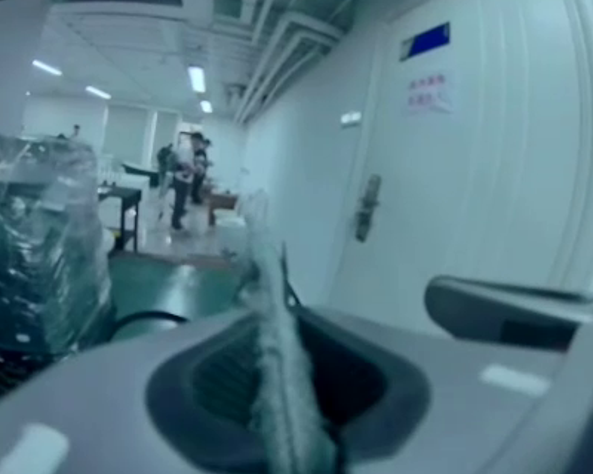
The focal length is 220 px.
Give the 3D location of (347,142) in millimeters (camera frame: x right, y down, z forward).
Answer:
(323, -569, 1281)

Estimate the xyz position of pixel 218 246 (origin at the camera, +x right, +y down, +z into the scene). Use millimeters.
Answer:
(-1102, 157, 3094)

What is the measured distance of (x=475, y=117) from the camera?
0.568m

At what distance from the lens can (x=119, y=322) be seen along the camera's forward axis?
1.119 m

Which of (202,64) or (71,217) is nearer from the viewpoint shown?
(71,217)

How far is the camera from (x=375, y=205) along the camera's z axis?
1.039m

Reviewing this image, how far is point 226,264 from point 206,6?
2622 millimetres

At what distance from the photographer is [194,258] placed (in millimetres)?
2480

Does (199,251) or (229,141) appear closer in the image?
(199,251)

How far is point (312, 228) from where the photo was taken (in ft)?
5.555

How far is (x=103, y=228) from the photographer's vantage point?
942 mm

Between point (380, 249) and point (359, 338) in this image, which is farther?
point (380, 249)

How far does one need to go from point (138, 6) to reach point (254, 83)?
1.757m

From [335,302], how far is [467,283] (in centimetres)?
127.4

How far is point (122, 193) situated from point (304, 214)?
185.0 cm

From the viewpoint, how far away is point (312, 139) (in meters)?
1.767

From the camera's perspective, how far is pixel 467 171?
24.47 inches
